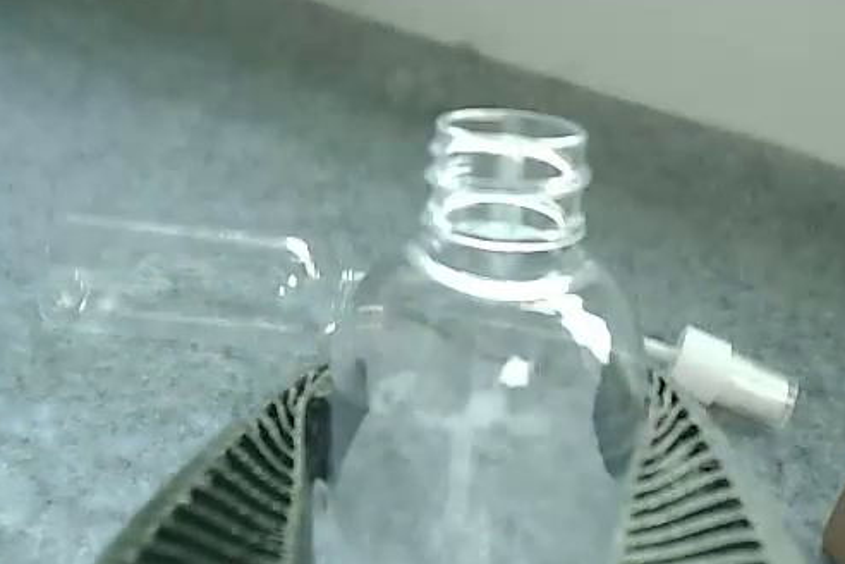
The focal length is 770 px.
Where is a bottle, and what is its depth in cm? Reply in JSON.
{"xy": [488, 404], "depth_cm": 9.1}
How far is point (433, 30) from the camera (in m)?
0.508
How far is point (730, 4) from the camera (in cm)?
41.2
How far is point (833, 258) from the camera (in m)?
0.354
